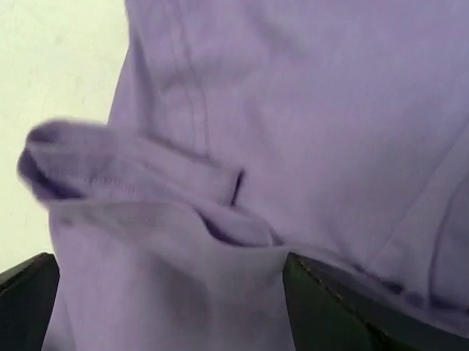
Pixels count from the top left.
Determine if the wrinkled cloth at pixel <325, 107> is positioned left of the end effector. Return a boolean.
False
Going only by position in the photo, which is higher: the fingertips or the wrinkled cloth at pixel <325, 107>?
The wrinkled cloth at pixel <325, 107>.
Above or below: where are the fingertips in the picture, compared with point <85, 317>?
Above.
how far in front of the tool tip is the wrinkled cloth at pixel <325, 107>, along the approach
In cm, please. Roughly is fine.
About 5 cm.
